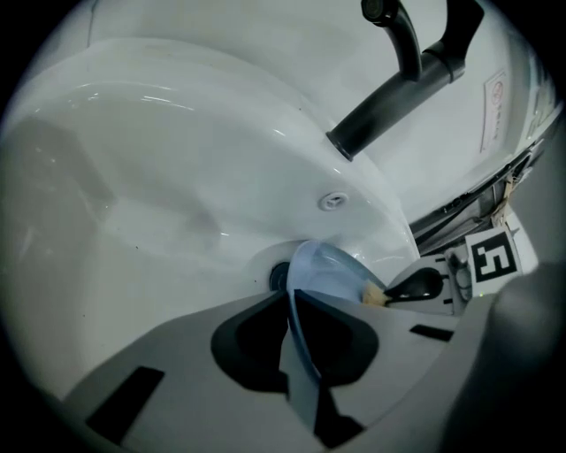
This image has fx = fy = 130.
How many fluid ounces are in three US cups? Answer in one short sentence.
Three US cups hold 24 US fluid ounces.
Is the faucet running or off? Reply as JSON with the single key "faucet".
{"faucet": "off"}
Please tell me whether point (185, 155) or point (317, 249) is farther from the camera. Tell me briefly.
Of the two, point (185, 155) and point (317, 249), the farther is point (317, 249).
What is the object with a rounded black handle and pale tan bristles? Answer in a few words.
A brush
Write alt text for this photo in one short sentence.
A gripper with black-tipped fingers holds a pale blue dish over a white sink with a black faucet.
